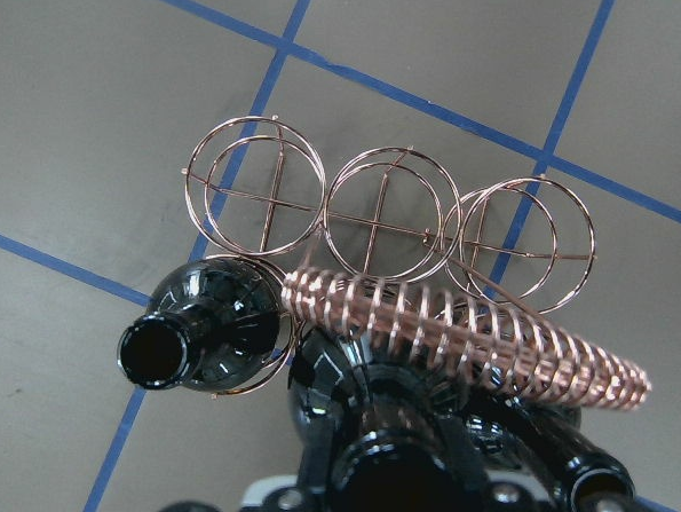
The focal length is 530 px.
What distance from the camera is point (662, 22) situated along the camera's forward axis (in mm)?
436

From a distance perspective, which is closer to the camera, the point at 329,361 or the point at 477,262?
the point at 329,361

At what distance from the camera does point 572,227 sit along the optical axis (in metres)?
0.441

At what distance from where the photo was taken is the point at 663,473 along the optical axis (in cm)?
44.6

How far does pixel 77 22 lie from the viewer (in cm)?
43.3

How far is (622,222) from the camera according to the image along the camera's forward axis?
44.0 centimetres

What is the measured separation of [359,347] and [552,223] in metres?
0.254

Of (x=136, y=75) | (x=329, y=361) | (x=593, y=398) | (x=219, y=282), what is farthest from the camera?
(x=136, y=75)

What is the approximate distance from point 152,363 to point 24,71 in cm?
36.5

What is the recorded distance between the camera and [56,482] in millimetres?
443

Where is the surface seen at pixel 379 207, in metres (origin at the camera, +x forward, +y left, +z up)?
(0.435, -0.032, 0.040)

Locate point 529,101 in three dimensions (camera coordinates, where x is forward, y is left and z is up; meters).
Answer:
(0.437, -0.157, 0.129)

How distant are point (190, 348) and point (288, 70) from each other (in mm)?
310

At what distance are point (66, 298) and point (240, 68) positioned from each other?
0.779 ft

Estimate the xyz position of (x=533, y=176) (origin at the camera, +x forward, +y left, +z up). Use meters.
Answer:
(0.431, -0.159, 0.065)

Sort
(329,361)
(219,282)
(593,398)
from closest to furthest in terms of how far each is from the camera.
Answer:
(593,398) < (329,361) < (219,282)

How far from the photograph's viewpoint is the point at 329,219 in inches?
17.20

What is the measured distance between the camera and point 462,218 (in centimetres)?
43.7

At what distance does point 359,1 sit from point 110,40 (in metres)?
0.207

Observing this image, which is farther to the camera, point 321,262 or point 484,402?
point 321,262

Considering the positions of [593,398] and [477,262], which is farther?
[477,262]

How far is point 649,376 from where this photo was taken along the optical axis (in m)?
0.443

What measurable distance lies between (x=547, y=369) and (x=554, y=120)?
0.361 m
